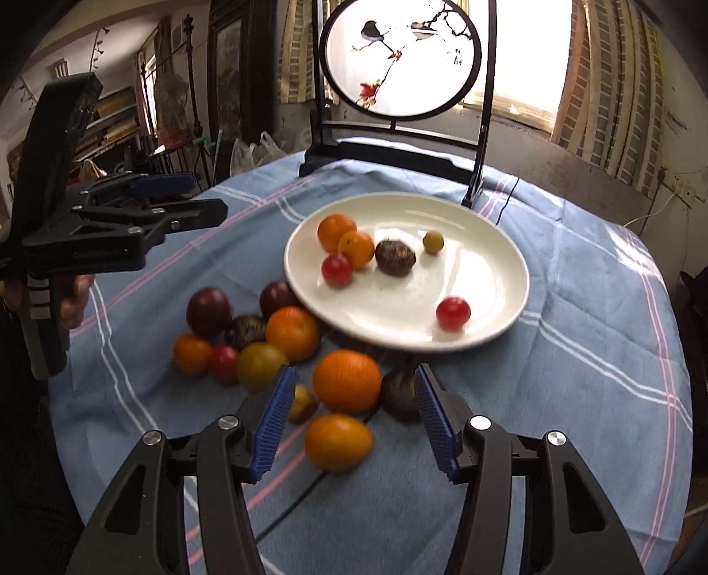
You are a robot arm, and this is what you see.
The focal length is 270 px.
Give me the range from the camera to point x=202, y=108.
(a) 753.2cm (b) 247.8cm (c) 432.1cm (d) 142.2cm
(d) 142.2cm
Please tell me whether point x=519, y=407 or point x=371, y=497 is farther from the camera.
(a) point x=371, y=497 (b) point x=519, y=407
(b) point x=519, y=407
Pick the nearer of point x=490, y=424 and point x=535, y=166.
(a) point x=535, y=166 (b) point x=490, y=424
(b) point x=490, y=424
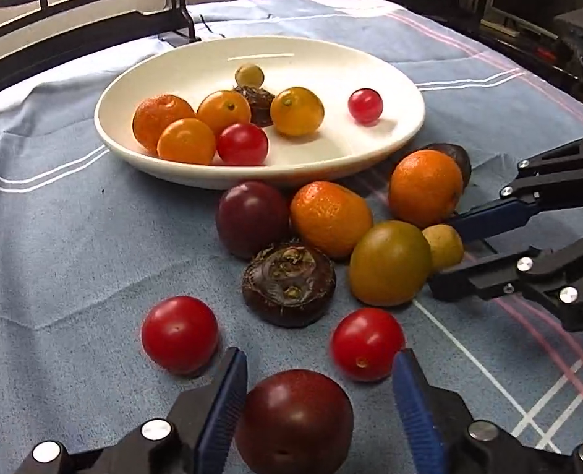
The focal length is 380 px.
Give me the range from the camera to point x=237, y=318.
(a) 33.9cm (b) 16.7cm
(b) 16.7cm
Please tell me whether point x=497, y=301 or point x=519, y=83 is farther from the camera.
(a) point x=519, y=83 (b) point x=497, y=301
(a) point x=519, y=83
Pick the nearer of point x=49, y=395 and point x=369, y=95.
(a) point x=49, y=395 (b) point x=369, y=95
(a) point x=49, y=395
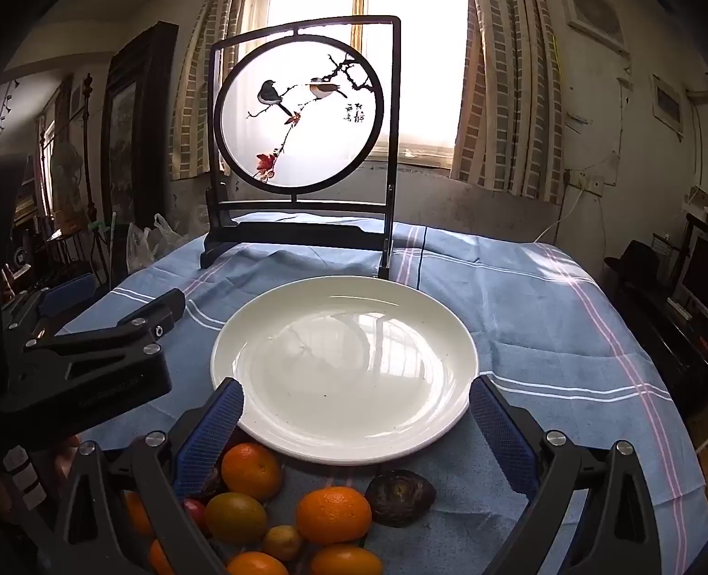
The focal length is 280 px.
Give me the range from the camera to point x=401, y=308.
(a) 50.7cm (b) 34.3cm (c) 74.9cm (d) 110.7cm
(b) 34.3cm
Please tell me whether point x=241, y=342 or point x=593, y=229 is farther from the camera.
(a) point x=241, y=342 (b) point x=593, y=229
(b) point x=593, y=229
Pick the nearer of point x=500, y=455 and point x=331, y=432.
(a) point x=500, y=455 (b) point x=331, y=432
(a) point x=500, y=455
